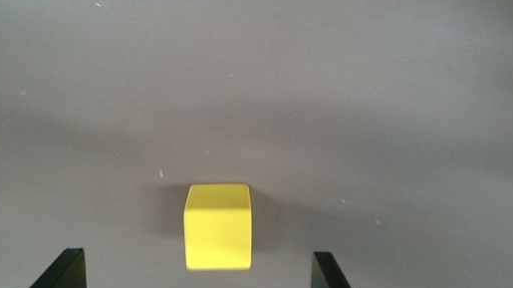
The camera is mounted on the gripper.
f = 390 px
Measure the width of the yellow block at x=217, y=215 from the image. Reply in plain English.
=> It measures about 48 millimeters.
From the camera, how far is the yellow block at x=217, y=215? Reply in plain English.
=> Around 276 millimeters.
